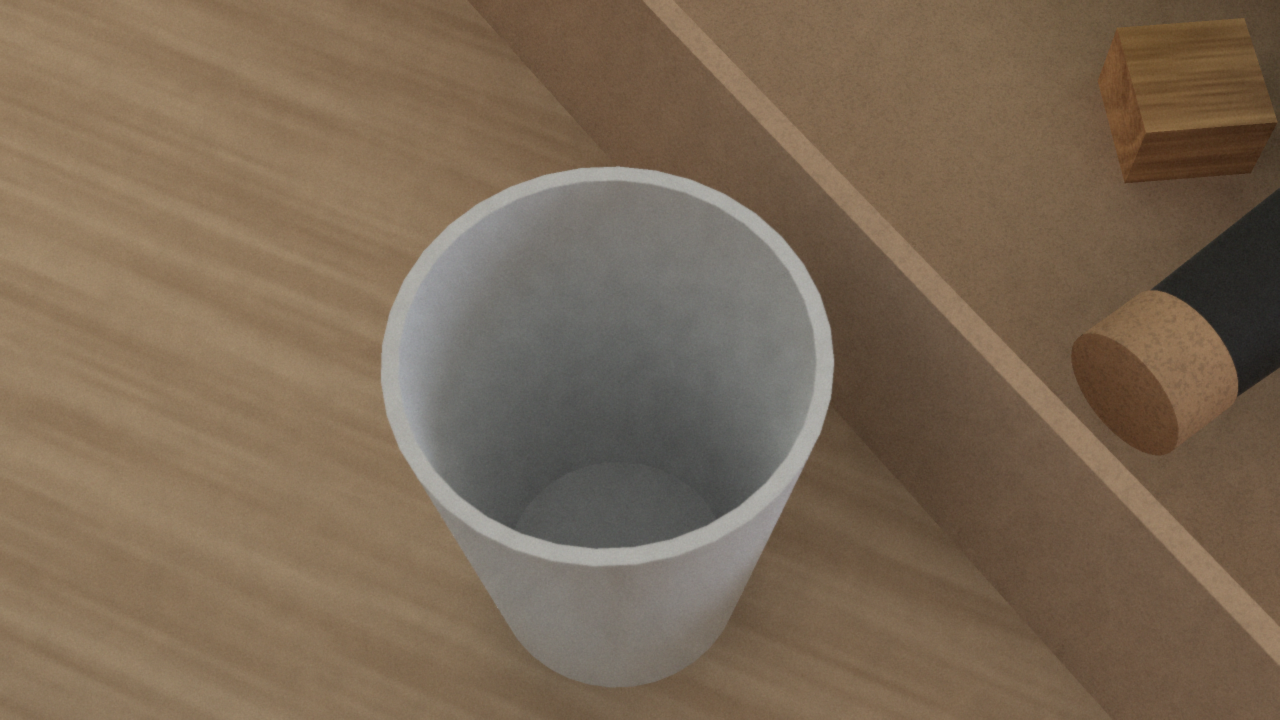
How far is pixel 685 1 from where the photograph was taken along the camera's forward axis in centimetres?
46.3

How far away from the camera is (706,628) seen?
353mm

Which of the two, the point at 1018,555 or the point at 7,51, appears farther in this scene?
the point at 7,51

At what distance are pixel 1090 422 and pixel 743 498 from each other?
90 millimetres

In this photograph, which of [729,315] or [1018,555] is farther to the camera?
[1018,555]

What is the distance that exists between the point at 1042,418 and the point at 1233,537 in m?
0.09

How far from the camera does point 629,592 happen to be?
301 mm

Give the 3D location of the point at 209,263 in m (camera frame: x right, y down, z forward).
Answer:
(-0.105, -0.024, 0.429)

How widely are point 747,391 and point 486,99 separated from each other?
0.14m

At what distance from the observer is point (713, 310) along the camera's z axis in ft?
1.12

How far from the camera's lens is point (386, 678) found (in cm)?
37.9

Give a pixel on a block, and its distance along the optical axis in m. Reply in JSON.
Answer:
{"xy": [1186, 100], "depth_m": 0.420}

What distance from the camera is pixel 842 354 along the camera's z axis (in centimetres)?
38.7

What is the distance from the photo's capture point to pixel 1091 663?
36.7 centimetres

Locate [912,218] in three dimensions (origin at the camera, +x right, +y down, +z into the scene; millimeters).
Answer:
(67, -35, 430)

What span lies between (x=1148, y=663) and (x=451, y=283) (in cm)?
15.4

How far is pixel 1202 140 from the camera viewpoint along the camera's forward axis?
0.42 m

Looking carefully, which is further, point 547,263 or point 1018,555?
point 1018,555
